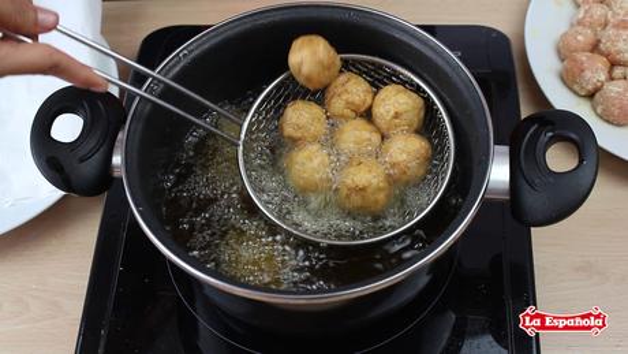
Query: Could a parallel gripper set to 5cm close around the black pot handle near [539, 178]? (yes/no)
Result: no
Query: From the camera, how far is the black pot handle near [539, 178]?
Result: about 61.4cm
